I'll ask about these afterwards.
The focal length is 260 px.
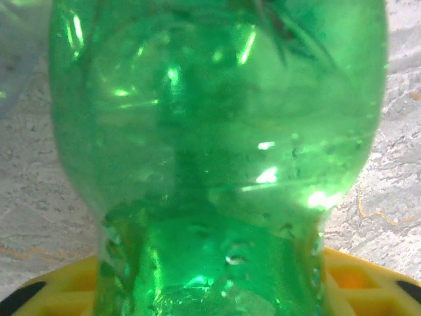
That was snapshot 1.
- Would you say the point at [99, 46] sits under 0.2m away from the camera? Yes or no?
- Yes.
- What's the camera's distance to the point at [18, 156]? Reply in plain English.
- It's roughly 0.083m from the lens.
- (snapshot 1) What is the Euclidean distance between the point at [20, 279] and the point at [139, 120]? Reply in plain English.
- About 0.076m, straight-line.
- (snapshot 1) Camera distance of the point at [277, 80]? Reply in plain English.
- Approximately 0.086m.
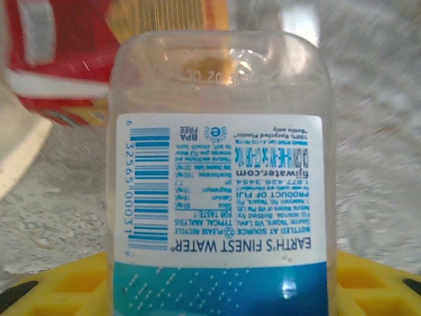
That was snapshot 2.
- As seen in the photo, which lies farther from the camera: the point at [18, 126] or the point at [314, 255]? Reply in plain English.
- It's the point at [18, 126].
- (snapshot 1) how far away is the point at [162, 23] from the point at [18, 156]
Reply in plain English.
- About 0.063m, straight-line.
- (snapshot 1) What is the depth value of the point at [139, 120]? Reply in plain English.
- Somewhere near 0.080m.
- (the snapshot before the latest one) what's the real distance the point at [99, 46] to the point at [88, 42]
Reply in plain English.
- It's about 0.003m.
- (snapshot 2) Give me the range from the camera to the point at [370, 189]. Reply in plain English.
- Around 0.147m.
